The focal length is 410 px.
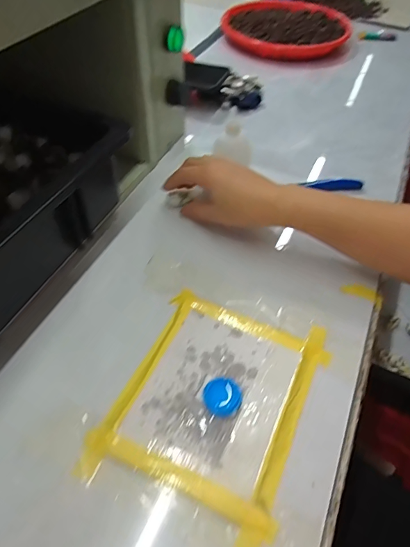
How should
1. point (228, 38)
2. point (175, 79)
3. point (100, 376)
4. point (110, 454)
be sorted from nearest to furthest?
point (110, 454) → point (100, 376) → point (175, 79) → point (228, 38)

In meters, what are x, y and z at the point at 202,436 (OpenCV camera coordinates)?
(-0.001, 0.120, 0.316)

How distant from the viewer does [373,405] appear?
1.911 feet

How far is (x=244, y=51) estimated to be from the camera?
762mm

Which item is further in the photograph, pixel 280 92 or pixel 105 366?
pixel 280 92

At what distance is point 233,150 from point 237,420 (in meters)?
0.30

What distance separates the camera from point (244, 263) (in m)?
0.43

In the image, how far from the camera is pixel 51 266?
0.39 meters

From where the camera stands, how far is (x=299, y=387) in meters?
0.34

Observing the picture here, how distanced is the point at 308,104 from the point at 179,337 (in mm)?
461

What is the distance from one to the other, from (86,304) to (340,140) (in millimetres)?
426

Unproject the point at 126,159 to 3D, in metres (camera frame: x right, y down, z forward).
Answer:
(-0.099, -0.144, 0.516)

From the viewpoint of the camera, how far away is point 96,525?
0.28m

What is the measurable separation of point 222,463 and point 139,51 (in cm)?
38.7

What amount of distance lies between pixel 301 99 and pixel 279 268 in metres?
0.36

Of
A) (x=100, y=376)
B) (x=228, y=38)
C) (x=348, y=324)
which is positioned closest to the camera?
(x=100, y=376)

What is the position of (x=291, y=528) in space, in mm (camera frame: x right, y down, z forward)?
(56, 164, 279)

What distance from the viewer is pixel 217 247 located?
0.45 m

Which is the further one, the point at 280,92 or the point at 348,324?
the point at 280,92

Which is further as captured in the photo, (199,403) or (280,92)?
(280,92)

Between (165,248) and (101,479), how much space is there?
0.718ft

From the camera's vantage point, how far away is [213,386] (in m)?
0.33

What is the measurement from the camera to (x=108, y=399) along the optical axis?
1.092ft
